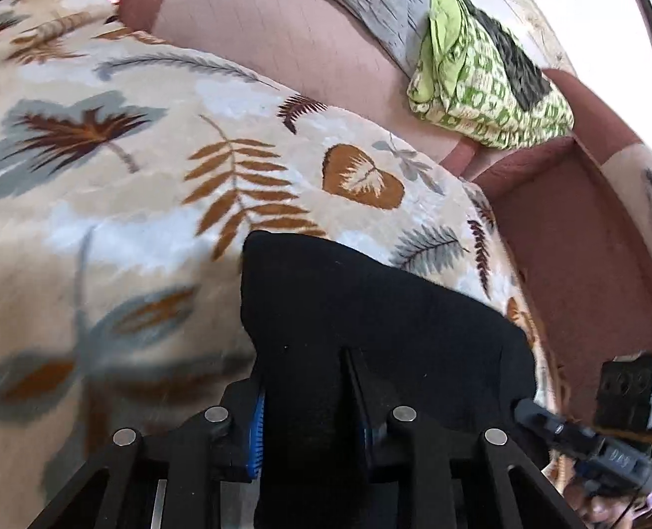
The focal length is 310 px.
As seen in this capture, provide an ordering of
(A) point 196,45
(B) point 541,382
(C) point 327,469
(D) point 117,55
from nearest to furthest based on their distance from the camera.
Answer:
(C) point 327,469 → (D) point 117,55 → (A) point 196,45 → (B) point 541,382

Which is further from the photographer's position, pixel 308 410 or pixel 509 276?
pixel 509 276

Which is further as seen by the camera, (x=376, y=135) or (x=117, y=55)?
(x=376, y=135)

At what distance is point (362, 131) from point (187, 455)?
0.497 m

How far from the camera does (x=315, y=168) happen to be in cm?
31.2

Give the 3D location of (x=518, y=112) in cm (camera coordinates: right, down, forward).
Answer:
(39.9, -31.9, 48.4)

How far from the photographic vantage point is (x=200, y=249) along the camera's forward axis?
180 mm

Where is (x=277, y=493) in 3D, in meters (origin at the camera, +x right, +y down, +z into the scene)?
(-0.016, 0.080, 0.084)

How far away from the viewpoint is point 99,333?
0.114 m

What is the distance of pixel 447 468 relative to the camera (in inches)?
2.25

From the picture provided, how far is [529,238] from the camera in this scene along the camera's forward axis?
66.4 cm

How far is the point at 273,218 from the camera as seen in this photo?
0.769 feet

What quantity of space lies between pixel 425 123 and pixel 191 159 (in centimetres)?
49.4

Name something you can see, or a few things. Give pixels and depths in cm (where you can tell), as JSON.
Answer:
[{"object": "green patterned cloth", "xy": [476, 74], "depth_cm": 41.8}, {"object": "black pants", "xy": [362, 318]}, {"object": "pink sheet", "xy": [287, 25], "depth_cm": 37.5}, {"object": "cream leaf-print blanket", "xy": [88, 199], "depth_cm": 13.9}]

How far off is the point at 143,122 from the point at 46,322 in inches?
7.06

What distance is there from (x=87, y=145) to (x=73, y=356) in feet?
0.492

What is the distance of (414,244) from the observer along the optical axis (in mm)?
358

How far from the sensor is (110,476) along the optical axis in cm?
4.5
